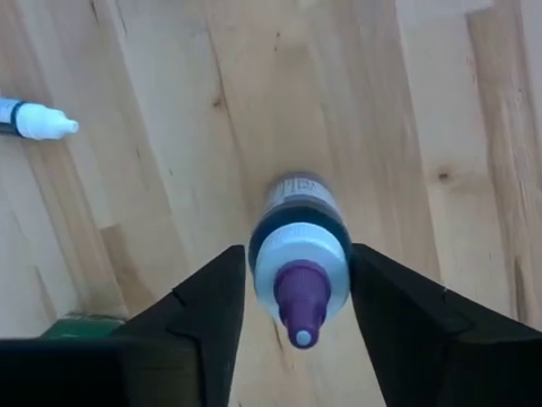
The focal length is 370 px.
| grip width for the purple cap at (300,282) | 0.4 inches |
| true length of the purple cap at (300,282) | 0.8 inches |
